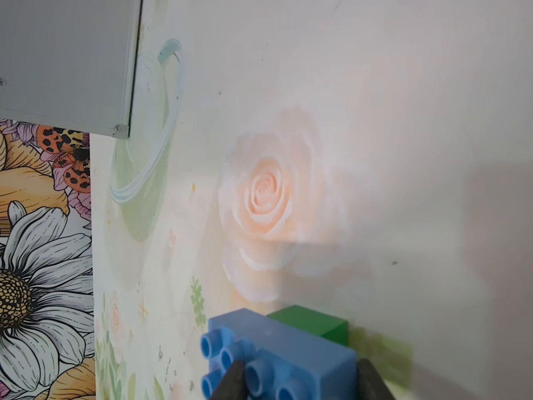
Question: Before approaching the light-blue brick at (297, 347), how far must I move horizontally and vertically to be lined up? Use a full sentence.
Answer: The gripper is lined up with the light-blue brick at (297, 347) once it moves 2 mm left and 3 mm up.

Question: What's the along-axis gap between the gripper tips and the light-blue brick at (297, 347)? Use a full sentence.
Answer: The axial distance from the jaws to the light-blue brick at (297, 347) is 6 mm.

